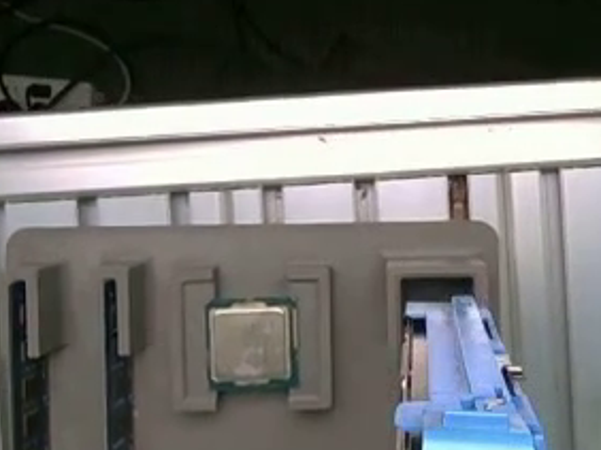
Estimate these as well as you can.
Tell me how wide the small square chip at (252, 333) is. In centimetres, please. About 3.5 cm across.
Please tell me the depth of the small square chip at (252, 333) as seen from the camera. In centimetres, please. 34.4 cm.
